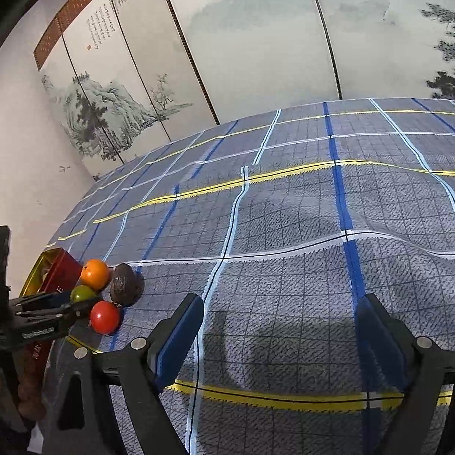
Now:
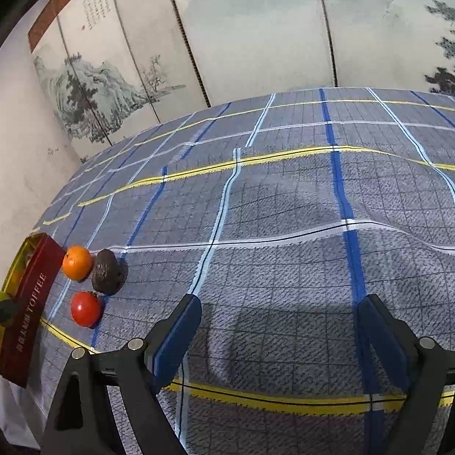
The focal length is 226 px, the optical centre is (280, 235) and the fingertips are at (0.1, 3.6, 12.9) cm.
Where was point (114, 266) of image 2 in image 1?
[131, 279]
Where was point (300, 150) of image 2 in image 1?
[304, 166]
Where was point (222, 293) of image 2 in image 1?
[232, 301]
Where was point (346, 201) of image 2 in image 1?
[347, 213]
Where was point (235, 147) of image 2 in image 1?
[243, 166]
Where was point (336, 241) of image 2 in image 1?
[336, 252]
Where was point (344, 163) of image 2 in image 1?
[345, 177]
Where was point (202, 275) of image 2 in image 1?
[213, 284]
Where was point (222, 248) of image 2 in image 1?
[233, 261]
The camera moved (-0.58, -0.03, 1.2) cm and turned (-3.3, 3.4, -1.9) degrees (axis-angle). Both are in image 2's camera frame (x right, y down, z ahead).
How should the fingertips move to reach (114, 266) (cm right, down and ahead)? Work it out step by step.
Same point in image 1: (131, 279)
Lens distortion: too large to triangulate
Estimated depth: about 15.3 cm
Right of the camera: about -14.1 cm
Down from the camera: about 2.7 cm
Offset = (right, down, depth) - fingertips = (-14.1, 2.7, 15.3) - (0.1, 3.6, 12.9) = (-14.2, -0.9, 2.4) cm
Is that point where the fingertips would close? no
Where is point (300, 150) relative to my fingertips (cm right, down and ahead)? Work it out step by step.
Same point in image 1: (304, 166)
Lens distortion: small
Corrected for the turn = (304, 166) rotated by (3.3, -3.4, 1.9) degrees = (293, 153)
Parallax in x = 293 - 300 = -7 px, too small to triangulate
Estimated depth: about 21.5 cm
Right of the camera: about 2.0 cm
Down from the camera: about -8.5 cm
Offset = (right, down, depth) - fingertips = (2.0, -8.5, 21.5) - (0.1, 3.6, 12.9) = (1.9, -12.1, 8.6) cm
Is that point where the fingertips would close? no
